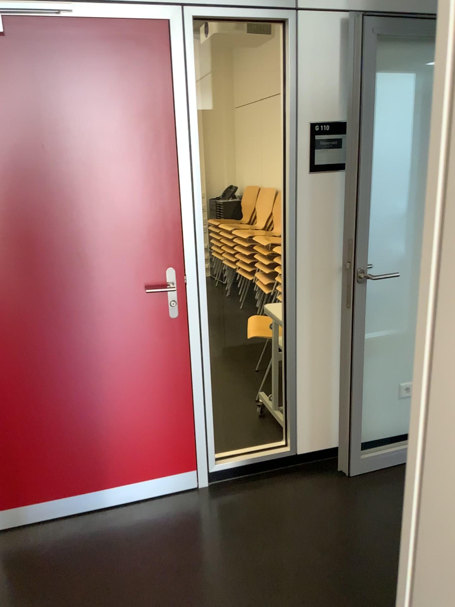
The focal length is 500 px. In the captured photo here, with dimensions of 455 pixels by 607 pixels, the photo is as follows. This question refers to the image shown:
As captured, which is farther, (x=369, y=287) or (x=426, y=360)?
(x=369, y=287)

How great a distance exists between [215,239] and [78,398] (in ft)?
8.06

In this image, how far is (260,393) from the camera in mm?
3195

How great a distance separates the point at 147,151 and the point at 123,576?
1.68 metres

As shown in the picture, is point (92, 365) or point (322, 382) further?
point (322, 382)

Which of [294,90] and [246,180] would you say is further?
[246,180]

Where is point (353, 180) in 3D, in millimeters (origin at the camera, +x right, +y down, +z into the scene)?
(564, -519, 2244)

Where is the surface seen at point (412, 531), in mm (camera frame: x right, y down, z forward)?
(315, 397, 855)

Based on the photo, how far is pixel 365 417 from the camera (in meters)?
2.63

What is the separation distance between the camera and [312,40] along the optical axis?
209cm

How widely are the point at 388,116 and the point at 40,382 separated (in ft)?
6.35

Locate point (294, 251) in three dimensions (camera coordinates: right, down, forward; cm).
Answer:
(31, -21, 233)

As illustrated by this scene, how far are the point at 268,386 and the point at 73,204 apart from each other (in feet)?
5.81

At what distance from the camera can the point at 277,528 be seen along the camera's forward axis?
7.21 ft

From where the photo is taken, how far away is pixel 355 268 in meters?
2.39

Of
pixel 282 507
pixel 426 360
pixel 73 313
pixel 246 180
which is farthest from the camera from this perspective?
pixel 246 180

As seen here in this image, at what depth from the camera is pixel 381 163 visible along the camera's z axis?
2332mm

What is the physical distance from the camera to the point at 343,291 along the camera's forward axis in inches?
94.6

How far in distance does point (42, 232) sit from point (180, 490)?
1.38 meters

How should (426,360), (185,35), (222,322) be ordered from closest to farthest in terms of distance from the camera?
(426,360) < (185,35) < (222,322)

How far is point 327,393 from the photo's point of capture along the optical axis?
2.58 m

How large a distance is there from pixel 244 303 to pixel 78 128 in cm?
301

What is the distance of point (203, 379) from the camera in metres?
2.35
